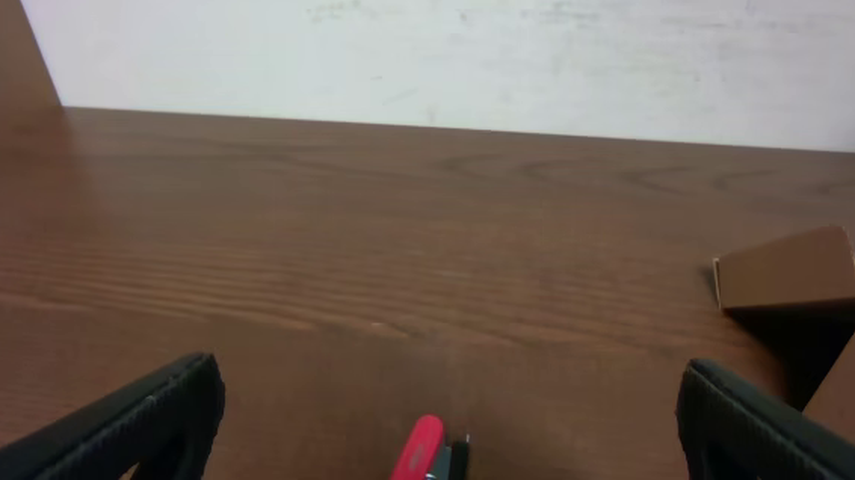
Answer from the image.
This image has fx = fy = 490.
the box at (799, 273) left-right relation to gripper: right
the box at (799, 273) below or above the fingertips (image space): above
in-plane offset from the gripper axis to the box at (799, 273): right: 20.4 cm and down: 8.4 cm
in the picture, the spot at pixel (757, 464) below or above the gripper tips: below
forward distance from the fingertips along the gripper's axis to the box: 16.4 cm
